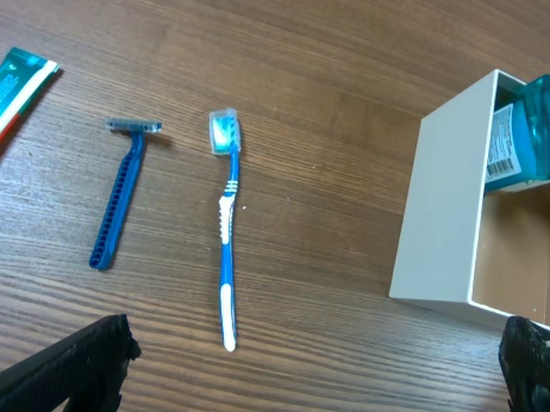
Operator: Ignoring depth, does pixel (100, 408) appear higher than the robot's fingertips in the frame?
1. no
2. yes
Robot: 1
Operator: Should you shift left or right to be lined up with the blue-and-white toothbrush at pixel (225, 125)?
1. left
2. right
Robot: 1
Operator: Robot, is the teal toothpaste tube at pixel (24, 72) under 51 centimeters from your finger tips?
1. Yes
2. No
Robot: 1
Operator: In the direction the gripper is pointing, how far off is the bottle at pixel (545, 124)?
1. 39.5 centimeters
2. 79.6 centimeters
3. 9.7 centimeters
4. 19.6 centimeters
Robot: 4
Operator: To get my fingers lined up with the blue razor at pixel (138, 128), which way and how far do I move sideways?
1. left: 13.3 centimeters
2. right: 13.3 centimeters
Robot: 1
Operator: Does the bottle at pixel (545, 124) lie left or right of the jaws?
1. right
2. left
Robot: 1
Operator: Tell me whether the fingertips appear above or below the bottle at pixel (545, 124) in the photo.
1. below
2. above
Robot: 1
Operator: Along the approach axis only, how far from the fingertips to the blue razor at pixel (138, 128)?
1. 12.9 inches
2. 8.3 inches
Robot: 2
